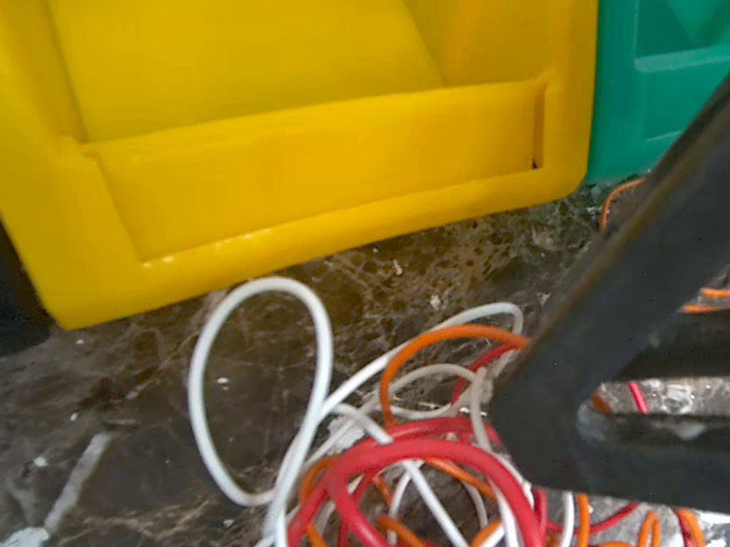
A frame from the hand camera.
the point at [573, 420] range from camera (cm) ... 7.3
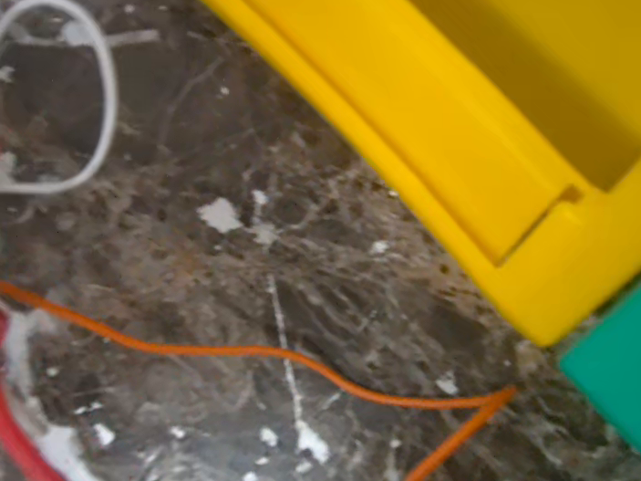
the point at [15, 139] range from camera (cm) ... 17.5
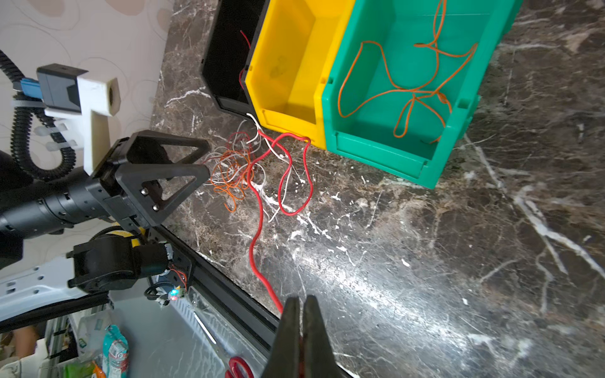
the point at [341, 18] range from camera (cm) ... 20.7
